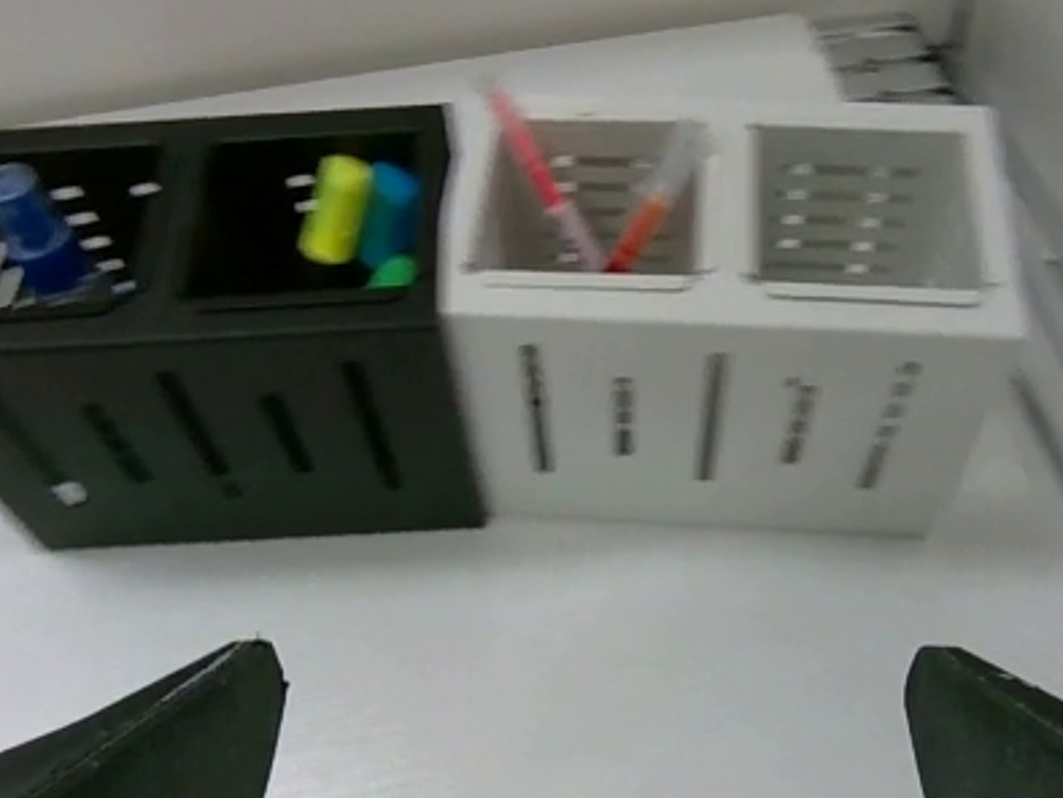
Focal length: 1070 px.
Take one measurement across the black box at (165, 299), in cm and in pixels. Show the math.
Actual span: about 16.0 cm
Endpoints: (154, 122), (180, 541)
Span in pixels = sqrt((180 - 154)^2 + (541 - 122)^2) = 420 px
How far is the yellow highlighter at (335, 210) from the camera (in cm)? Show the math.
Actual span: about 3.7 cm
Endpoints: (322, 263), (348, 158)
Span in pixels = sqrt((348 - 322)^2 + (263 - 158)^2) = 108 px
Distance = focal length * actual span / span in pixels = 1070 * 3.7 / 108 = 36.7 cm
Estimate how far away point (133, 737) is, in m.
0.11
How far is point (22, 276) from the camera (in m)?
0.36
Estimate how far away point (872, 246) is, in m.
0.42
